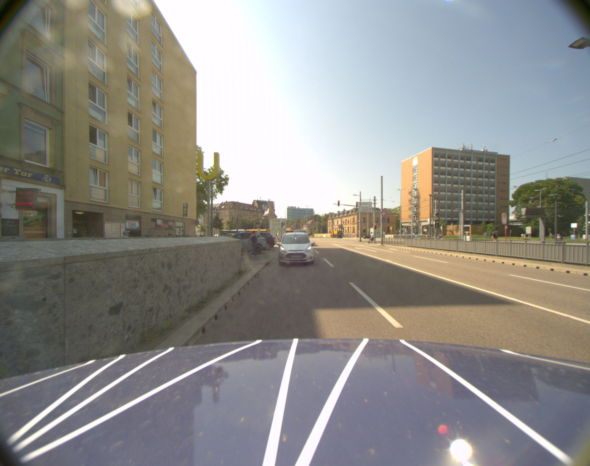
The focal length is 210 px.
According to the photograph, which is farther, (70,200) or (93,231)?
(93,231)

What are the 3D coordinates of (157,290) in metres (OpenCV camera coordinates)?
(-2.06, 0.82, 3.07)

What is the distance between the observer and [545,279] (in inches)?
293

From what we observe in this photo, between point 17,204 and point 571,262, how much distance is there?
24117 mm

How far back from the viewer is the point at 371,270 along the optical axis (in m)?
8.82

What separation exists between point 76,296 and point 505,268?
14414mm

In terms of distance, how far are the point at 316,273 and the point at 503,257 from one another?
1074cm

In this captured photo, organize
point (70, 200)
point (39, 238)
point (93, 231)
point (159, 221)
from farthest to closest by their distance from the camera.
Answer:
point (159, 221), point (93, 231), point (70, 200), point (39, 238)

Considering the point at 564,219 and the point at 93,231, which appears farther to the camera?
the point at 564,219

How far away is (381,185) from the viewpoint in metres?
27.2

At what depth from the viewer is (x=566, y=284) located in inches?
264

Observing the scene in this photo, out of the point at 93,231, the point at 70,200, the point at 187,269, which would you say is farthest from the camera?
the point at 93,231

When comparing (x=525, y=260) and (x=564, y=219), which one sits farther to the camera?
(x=564, y=219)

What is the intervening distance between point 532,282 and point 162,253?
10.9 m

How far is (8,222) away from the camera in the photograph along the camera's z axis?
957cm

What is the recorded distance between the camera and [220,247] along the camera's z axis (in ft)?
18.3

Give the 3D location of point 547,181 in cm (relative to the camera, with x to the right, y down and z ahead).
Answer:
(8333, -1770, 6863)

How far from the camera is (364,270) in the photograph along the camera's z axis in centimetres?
895

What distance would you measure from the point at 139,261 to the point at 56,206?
46.7ft

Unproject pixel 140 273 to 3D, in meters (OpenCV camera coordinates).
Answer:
(-2.05, 0.50, 2.73)

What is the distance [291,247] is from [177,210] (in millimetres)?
18726

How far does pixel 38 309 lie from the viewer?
5.42 feet

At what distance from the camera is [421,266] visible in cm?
991
